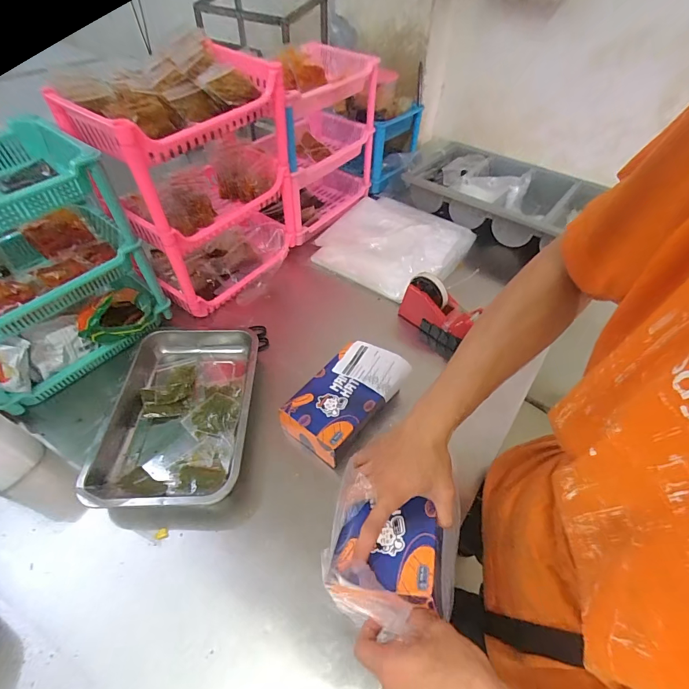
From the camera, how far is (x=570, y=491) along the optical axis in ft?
0.944

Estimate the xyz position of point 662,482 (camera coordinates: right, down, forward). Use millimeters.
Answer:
(196, 85, 227)

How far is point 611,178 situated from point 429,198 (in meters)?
0.439

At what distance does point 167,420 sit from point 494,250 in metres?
0.795

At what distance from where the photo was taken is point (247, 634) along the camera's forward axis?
42.8 centimetres

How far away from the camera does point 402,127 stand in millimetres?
956

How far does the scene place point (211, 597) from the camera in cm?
44.7

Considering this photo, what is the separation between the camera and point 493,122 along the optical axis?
41.16 inches

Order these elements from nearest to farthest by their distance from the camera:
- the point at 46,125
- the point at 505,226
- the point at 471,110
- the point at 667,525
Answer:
the point at 667,525, the point at 46,125, the point at 505,226, the point at 471,110

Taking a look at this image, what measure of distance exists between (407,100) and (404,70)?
0.070 metres

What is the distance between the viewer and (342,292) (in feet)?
2.658

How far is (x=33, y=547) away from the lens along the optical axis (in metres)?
0.481

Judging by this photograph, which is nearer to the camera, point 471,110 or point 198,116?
point 198,116

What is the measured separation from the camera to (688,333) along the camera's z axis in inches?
8.49

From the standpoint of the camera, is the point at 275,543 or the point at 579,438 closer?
the point at 579,438

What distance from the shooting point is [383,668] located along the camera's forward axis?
29.5 cm

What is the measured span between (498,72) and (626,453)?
41.33 inches

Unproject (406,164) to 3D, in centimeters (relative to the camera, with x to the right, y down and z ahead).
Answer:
(17.3, -50.2, 102.3)

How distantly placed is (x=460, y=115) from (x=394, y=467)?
103.6 cm

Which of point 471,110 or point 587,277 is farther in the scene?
point 471,110

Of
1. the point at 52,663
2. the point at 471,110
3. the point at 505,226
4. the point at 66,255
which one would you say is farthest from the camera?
the point at 471,110

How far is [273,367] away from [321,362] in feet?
0.318

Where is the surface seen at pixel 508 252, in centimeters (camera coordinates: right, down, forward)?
(39.5, -22.2, 88.9)
